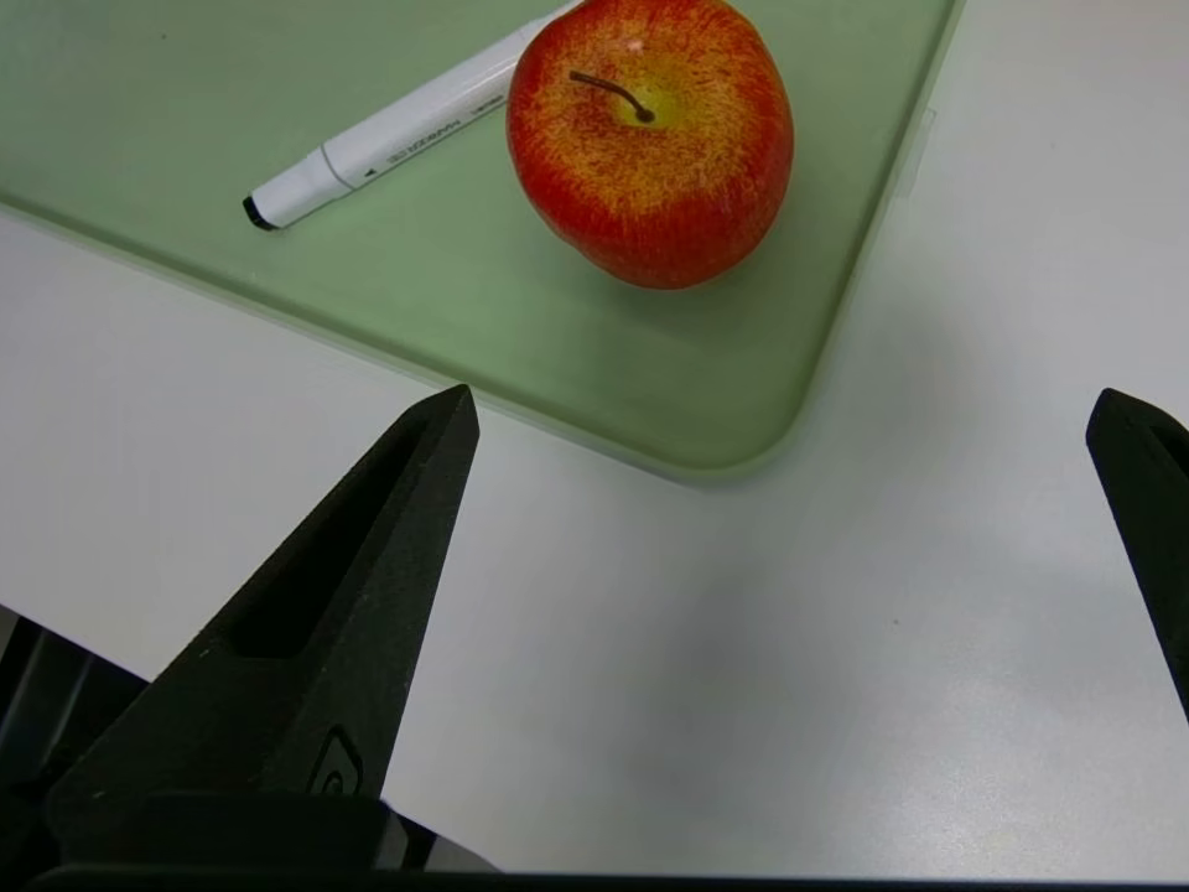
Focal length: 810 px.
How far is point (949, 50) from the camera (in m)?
0.261
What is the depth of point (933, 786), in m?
0.243
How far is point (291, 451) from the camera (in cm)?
29.0
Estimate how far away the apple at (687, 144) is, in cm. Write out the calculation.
Physical size ≈ 7.4 cm
Opposite edges: (509, 144), (792, 144)
Size in the image = 792 − 509 = 283 px
Depth = focal length × physical size ÷ size in the image = 810 × 7.4 ÷ 283 = 21.2 cm
